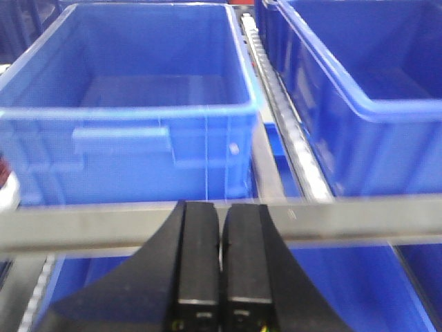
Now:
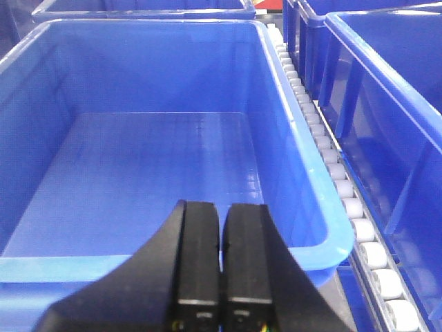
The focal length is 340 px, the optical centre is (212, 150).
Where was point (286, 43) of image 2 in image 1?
[257, 29]
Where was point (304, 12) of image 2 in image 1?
[266, 0]
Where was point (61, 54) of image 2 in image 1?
[83, 29]
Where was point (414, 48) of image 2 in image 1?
[349, 27]
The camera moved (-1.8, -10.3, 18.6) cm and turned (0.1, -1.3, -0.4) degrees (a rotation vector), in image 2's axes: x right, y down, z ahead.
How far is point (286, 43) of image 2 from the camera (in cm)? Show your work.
Same point in image 1: (257, 29)
Lens distortion: small
With the camera's turn undone = (257, 29) rotated by (-0.1, 1.3, 0.4) degrees = (266, 30)
Parallax in x = 266 − 286 = -20 px
Pixels from centre = 266 − 212 = 54 px
Depth = (focal length × move right − pixels from centre × move ahead) / parallax = (340 × (-1.8) − 54 × 18.6) / (-20) = (-612 − 1004.4) / (-20) = -1616.4 / (-20) = 80.8 cm
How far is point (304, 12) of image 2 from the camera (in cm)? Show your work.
Same point in image 1: (266, 0)
Lens distortion: small
With the camera's turn undone = (266, 0) rotated by (-0.1, 1.3, 0.4) degrees = (275, 1)
Parallax in x = 275 − 304 = -29 px
Pixels from centre = 275 − 212 = 63 px
Depth = (focal length × move right − pixels from centre × move ahead) / parallax = (340 × (-1.8) − 63 × 18.6) / (-29) = (-612 − 1171.8) / (-29) = -1783.8 / (-29) = 61.5 cm
